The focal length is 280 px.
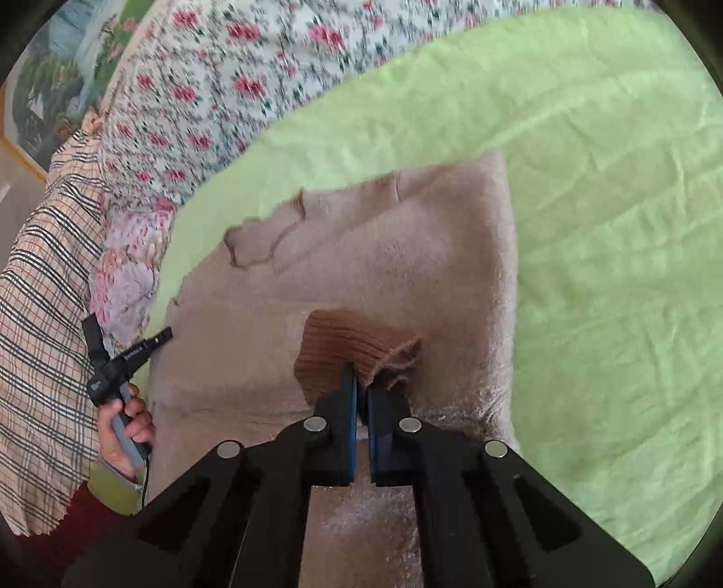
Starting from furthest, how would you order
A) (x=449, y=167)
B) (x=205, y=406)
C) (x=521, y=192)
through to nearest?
1. (x=205, y=406)
2. (x=449, y=167)
3. (x=521, y=192)

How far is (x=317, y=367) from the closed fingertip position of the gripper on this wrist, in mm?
21

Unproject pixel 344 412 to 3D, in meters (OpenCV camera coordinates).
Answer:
(-0.005, 0.038, 0.089)

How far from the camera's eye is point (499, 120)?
0.573 ft

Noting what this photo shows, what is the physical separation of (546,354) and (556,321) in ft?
0.055

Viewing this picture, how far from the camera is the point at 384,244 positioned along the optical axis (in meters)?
0.183

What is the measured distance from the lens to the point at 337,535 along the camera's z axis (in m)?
0.113

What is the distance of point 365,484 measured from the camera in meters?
0.120

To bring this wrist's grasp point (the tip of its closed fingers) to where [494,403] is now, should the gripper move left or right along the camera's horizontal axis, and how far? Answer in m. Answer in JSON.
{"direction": "right", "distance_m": 0.051}

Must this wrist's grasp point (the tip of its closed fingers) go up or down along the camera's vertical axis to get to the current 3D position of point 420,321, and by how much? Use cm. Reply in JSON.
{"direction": "up", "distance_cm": 2.5}

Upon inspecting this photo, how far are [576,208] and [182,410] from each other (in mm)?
398

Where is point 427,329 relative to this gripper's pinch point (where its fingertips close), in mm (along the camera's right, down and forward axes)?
(34, -22, 8)

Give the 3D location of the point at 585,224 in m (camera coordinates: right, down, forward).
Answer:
(0.125, -0.042, 0.112)

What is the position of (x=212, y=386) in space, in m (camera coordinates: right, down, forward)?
(-0.138, 0.082, 0.228)

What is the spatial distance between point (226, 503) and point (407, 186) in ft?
0.710

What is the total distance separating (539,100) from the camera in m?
0.152

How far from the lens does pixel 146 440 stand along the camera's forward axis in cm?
26.2

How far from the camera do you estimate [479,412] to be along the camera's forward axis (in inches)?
3.73

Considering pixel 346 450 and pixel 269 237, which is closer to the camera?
pixel 346 450

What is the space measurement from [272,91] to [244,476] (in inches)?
18.47

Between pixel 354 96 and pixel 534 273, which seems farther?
pixel 354 96

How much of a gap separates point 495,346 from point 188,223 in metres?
0.602

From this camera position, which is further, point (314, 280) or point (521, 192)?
point (314, 280)

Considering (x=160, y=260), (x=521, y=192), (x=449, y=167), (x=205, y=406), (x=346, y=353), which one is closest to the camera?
(x=346, y=353)

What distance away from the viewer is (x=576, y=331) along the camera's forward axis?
9.8cm

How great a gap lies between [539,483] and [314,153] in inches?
14.11

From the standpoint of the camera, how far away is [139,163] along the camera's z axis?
0.433 m
